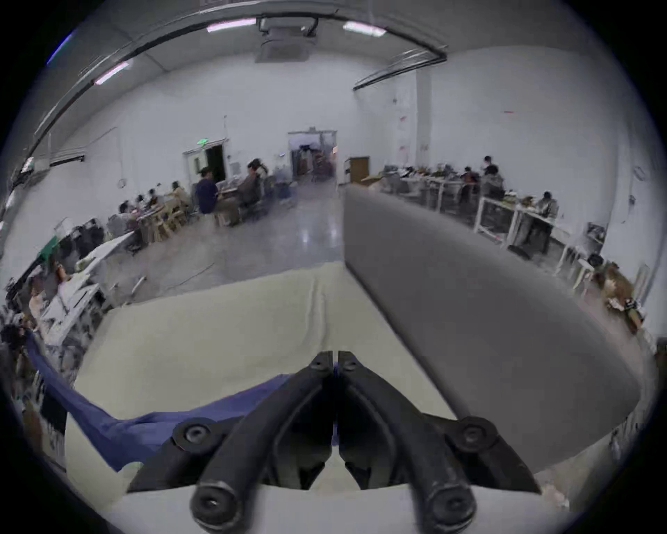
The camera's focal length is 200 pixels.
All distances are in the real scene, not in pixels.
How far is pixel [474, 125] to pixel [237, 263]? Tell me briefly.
Estimated: 6.88 m.

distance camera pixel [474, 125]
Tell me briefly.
About 3.78 m from the camera.

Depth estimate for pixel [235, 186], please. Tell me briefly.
3.62 m, roughly.

